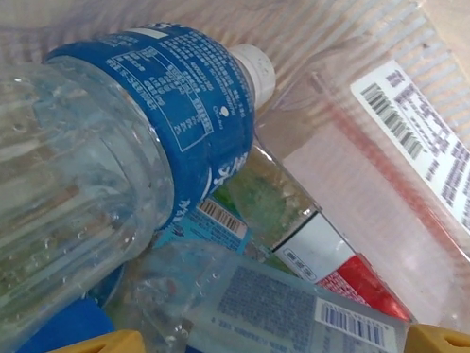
**Question:** real length of the barcode sticker at (368, 329)?
**Answer:** It's 32 millimeters long.

**Question:** How far off is the bottle at (98, 142) from the barcode sticker at (368, 329)?
**Answer:** About 111 millimeters apart.

**Question:** Of the bottle at (98, 142) and the white cap, which is a longer way from the camera?
**Answer:** The white cap is the more distant one.

